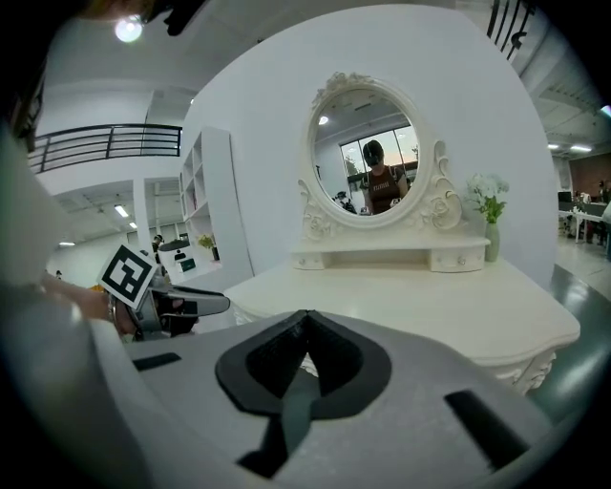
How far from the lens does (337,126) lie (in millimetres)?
553

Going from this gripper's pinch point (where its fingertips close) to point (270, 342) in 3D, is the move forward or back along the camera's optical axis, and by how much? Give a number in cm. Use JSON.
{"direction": "back", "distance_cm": 4.1}

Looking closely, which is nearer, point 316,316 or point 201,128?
point 316,316

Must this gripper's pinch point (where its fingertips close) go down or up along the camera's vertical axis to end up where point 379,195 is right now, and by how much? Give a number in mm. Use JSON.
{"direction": "up", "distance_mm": 237}

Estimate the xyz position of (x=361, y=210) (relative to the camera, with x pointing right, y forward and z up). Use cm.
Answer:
(22.9, 58.9, 13.0)

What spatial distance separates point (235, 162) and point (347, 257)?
117.1 centimetres

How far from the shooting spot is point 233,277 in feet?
3.44

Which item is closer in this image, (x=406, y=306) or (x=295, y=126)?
(x=406, y=306)

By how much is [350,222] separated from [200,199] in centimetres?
130.0

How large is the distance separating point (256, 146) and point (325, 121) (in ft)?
1.77

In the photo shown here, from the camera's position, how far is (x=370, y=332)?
7.1 cm

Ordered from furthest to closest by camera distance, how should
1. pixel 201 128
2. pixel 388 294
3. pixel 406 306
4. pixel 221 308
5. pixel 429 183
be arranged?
pixel 201 128 → pixel 429 183 → pixel 388 294 → pixel 406 306 → pixel 221 308

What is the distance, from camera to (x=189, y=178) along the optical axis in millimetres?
1329

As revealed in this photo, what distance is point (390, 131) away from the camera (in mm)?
444

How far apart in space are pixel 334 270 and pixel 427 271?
0.33m

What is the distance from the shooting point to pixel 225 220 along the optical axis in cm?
103.3

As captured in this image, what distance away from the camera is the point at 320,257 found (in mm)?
581

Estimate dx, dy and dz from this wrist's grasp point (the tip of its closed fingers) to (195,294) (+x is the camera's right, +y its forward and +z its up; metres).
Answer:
(-0.162, 0.070, -0.028)

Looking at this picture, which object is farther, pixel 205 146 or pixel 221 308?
pixel 205 146

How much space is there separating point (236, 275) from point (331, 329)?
3.861 ft

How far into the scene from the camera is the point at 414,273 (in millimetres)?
387

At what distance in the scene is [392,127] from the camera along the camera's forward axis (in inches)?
17.11

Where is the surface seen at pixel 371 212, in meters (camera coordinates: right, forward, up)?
(0.262, 0.555, 0.116)

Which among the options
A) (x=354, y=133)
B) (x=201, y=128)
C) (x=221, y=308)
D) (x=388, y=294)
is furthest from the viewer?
(x=201, y=128)

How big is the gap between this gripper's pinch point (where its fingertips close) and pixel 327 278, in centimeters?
41.7

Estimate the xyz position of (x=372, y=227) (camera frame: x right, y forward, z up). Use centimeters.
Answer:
(25.7, 53.9, 5.2)

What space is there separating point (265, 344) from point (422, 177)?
60.4 centimetres
